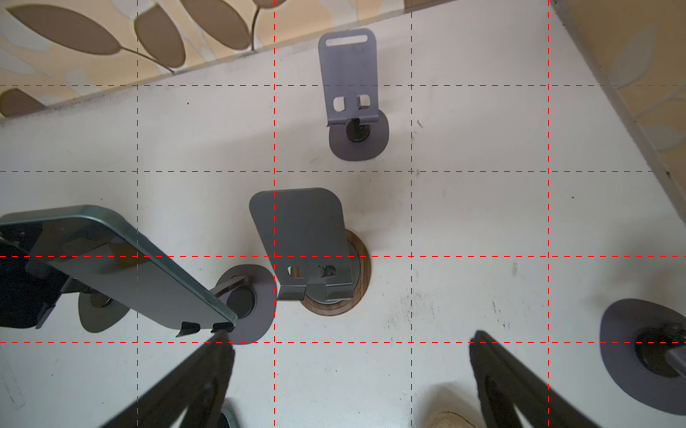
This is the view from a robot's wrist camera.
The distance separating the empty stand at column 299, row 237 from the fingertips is 0.10 m.
